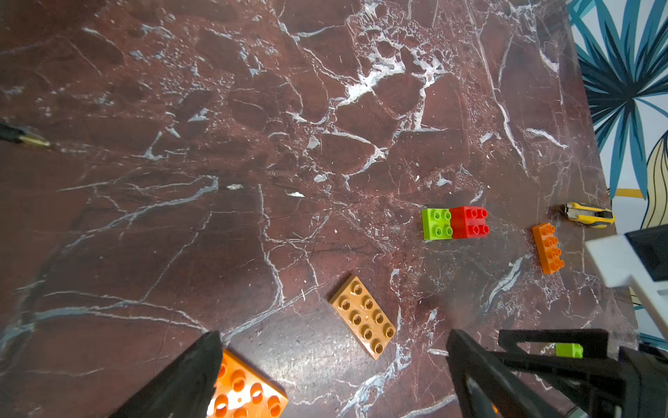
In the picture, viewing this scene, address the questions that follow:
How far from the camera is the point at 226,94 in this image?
0.192 meters

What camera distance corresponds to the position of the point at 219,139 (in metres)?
0.185

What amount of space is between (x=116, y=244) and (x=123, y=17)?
0.153 meters

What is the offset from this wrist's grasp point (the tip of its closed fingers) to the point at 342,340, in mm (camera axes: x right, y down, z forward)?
(8, 57, 109)

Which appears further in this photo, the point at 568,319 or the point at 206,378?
the point at 568,319

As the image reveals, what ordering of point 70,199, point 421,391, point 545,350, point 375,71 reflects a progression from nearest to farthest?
point 70,199 → point 421,391 → point 375,71 → point 545,350

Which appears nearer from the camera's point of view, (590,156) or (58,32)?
(58,32)

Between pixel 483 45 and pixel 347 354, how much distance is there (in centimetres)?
44.0

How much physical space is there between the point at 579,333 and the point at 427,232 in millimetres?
148

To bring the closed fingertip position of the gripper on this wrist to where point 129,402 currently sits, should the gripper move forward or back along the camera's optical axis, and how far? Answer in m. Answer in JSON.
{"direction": "back", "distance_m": 0.034}

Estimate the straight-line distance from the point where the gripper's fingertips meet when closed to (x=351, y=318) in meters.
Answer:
0.110

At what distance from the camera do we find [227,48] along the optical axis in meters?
0.197

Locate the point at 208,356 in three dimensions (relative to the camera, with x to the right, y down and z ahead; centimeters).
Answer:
(-4.6, 5.1, 8.6)

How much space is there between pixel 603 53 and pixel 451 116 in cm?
51.4

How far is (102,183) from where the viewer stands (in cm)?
15.2

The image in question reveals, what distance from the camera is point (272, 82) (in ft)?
0.687

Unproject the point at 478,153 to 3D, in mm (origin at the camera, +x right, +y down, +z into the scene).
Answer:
(197, -69, 316)

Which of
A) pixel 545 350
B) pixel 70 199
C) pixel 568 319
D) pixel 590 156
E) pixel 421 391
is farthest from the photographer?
pixel 590 156

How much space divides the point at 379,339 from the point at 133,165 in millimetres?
229

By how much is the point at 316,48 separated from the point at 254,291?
22.0 centimetres

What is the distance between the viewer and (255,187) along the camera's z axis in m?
0.191

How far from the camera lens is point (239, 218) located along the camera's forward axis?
0.602 ft

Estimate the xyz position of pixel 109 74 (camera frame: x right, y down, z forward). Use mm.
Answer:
(-155, -87, 161)

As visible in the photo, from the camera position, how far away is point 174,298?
16.0cm

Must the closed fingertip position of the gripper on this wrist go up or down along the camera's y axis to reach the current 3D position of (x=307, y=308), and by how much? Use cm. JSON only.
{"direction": "down", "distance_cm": 2.8}

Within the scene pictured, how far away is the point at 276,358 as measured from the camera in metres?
0.181
